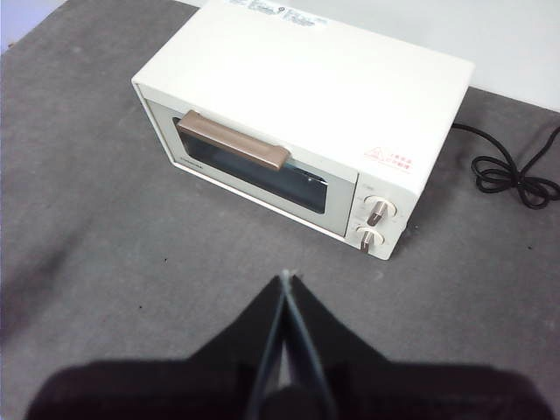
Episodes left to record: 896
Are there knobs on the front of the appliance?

Yes, there are two knobs on its front.

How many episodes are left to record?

There are 896 episodes left to record.

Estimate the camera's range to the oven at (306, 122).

~428 millimeters

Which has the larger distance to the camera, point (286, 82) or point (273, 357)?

Point (286, 82)

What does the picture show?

A white toaster oven with two knobs and a black cord sits on a dark grey surface, with a dark gripper at the bottom edge.

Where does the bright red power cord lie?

The cord is black, on the right.

